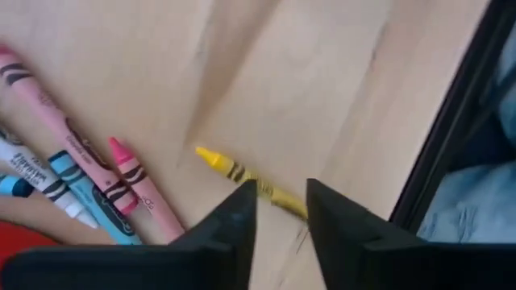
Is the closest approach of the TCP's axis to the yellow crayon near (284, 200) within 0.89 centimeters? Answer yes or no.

no

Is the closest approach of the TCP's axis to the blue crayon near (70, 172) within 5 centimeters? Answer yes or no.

no

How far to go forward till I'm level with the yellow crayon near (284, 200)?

1.1 inches

